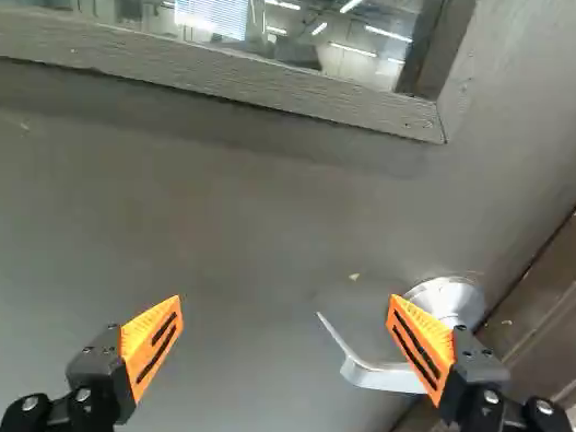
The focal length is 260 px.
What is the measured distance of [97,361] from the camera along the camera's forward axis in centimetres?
10.5

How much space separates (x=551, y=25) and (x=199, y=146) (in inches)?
8.40

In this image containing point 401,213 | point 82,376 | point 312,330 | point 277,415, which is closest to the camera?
point 82,376

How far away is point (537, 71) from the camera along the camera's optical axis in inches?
6.37

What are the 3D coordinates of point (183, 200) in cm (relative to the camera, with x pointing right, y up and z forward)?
(-7.3, 1.0, 18.1)

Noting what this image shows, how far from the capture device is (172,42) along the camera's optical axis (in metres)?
0.140

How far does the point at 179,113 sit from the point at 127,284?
5.66 inches

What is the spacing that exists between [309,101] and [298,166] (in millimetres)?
40

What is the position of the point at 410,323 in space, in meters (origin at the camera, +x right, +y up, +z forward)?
(0.071, -0.062, 0.145)

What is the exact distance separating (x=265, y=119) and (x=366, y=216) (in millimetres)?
97

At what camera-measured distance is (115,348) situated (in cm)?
11.4

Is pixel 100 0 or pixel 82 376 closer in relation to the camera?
pixel 82 376

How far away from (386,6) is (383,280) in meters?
0.185

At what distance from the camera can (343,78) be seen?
6.34 inches

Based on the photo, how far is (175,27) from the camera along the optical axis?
14.5 centimetres

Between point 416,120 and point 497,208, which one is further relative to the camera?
point 497,208

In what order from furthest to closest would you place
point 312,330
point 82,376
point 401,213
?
point 312,330 → point 401,213 → point 82,376

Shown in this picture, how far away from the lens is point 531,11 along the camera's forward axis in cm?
14.9

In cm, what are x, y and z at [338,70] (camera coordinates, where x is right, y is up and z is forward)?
(2.9, 8.3, 15.9)

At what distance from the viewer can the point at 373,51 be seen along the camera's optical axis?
0.517ft

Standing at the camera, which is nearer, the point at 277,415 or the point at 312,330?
the point at 312,330

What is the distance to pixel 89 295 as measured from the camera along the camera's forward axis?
0.209 meters

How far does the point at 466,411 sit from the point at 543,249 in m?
0.195
